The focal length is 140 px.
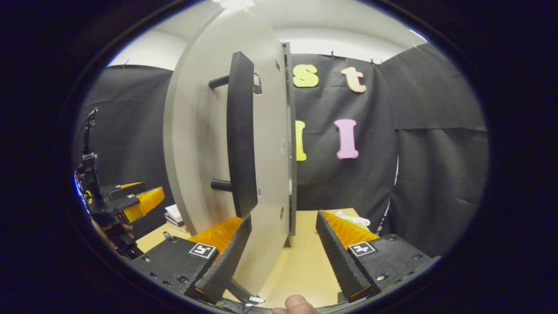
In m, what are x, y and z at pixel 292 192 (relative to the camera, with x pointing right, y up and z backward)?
(0.044, -0.127, -0.482)

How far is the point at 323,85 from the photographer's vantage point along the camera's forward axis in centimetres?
84.8

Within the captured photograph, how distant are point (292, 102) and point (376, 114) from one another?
2.529 feet

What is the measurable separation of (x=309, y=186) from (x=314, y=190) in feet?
0.186

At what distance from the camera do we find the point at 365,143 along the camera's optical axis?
0.840 meters

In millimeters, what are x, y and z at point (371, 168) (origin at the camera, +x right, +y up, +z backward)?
(657, -65, -852)

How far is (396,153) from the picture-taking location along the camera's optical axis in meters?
0.778

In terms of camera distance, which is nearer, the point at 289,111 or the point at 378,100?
the point at 289,111

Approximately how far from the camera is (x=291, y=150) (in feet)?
1.507

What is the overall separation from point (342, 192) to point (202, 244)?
1011 millimetres

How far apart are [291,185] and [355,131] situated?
0.688 metres

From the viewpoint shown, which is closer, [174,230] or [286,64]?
[286,64]

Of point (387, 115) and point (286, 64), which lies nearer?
point (286, 64)

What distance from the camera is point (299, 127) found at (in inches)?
36.16

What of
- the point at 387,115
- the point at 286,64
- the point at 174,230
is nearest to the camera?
the point at 286,64

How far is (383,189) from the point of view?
84.4 centimetres

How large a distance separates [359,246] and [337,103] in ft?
3.304

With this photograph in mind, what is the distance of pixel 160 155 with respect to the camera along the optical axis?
0.791m

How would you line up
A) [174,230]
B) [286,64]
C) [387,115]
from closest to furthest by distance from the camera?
[286,64] → [174,230] → [387,115]

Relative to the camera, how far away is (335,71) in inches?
31.68

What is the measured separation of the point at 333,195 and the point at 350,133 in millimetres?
506

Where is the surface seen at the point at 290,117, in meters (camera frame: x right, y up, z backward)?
(0.035, 0.155, -0.430)

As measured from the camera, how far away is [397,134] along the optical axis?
74.4cm
